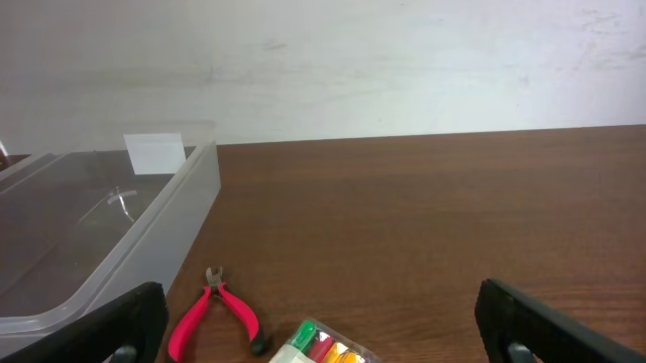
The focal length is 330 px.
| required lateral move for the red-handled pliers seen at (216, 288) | Left |
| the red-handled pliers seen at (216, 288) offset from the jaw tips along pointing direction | 164 mm |
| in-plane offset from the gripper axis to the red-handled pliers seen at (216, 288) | Left by 102 mm / down by 156 mm |
